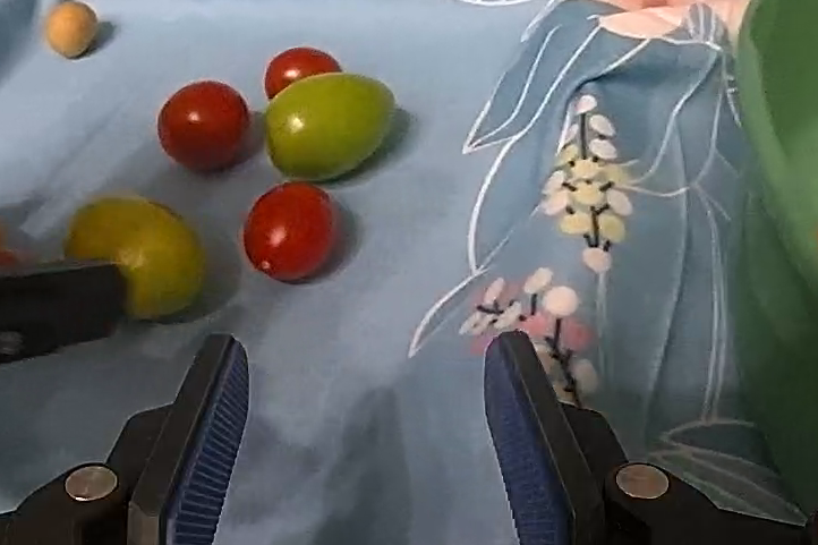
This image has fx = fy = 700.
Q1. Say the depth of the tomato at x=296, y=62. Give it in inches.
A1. Approximately 9.6 in.

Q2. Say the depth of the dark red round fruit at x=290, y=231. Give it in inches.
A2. Approximately 7.5 in.

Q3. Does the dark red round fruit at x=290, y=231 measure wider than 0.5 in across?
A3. Yes.

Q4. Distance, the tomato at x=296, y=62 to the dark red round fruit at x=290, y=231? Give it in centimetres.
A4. Approximately 7.7 cm.

